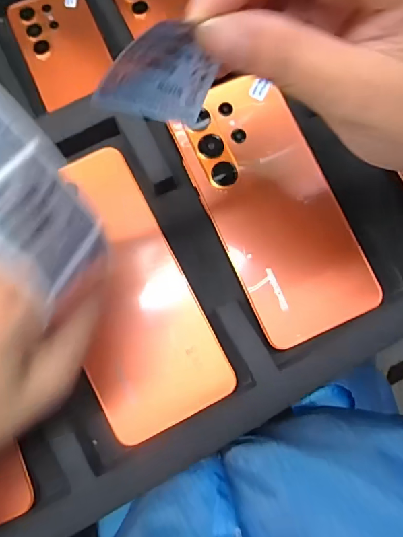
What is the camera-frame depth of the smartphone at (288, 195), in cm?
26.5
